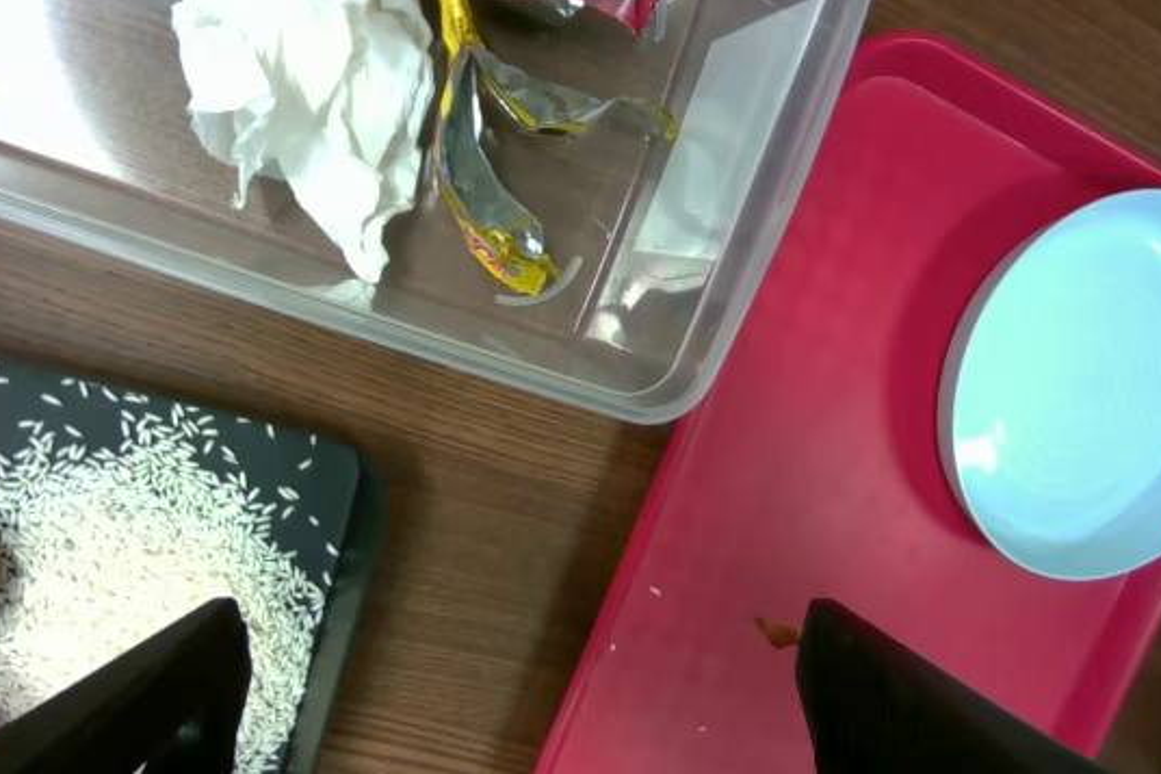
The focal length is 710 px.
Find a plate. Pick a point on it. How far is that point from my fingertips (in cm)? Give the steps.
Where the fingertips would meet: at (522, 634), depth: about 9.5 cm
Plate: at (1092, 384), depth: about 34.0 cm
Ahead = object depth - fingertip depth = 34.0 - 9.5 = 24.5 cm
Right of the fingertips: about 27.7 cm
Down from the fingertips: about -3.4 cm
Total distance = sqrt(ahead^2 + right^2 + down^2) = sqrt(24.5^2 + 27.7^2 + (-3.4)^2) = 37.1 cm
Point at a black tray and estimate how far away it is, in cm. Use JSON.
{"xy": [323, 471], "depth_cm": 26.9}
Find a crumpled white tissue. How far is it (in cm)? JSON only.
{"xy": [312, 102], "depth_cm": 22.7}
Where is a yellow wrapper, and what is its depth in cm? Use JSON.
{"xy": [484, 200], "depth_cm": 24.8}
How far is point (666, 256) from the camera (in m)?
0.238
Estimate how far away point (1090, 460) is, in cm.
34.7
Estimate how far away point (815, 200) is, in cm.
29.8
